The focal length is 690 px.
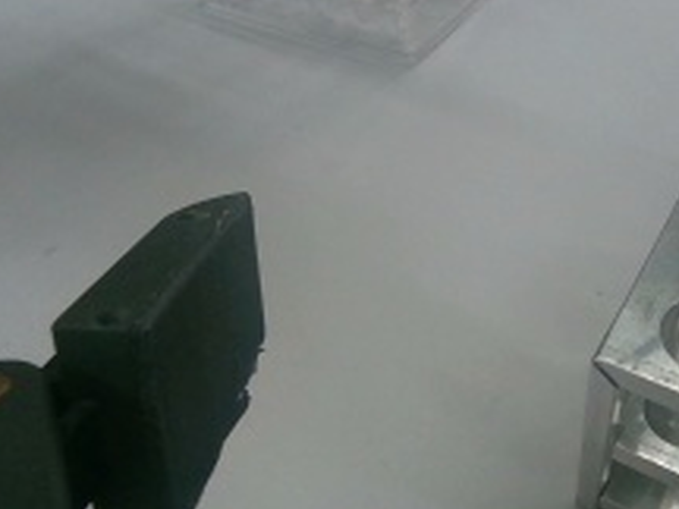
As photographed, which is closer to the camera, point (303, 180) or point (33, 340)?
point (33, 340)

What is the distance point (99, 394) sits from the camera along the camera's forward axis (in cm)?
7.5

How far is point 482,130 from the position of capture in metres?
0.292

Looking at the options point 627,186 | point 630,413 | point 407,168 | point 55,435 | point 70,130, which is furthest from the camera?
point 70,130

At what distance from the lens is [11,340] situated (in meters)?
0.262

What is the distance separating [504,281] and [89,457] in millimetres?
181

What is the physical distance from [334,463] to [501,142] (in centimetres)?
15.2

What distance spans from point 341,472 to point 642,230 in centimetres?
13.7

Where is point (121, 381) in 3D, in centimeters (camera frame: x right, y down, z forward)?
(-2.2, 1.3, 7.4)

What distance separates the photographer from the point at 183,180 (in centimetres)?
30.5

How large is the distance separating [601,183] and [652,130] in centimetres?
4.0

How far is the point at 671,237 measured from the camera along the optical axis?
143 millimetres

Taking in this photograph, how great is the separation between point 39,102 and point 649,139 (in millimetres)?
295

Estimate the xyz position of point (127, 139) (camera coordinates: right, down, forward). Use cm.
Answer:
(-9.6, -5.3, 33.2)

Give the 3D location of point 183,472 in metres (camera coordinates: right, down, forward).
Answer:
(-0.017, 0.024, 0.079)

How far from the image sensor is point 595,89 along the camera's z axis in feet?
0.973

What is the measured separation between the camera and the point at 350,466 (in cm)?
20.3

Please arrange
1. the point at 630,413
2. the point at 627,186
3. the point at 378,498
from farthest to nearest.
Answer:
the point at 627,186, the point at 378,498, the point at 630,413

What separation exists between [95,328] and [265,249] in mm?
196

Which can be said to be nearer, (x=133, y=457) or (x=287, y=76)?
(x=133, y=457)

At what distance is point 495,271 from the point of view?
0.787 ft

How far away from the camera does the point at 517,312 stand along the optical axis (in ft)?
0.743

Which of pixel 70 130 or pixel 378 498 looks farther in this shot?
pixel 70 130
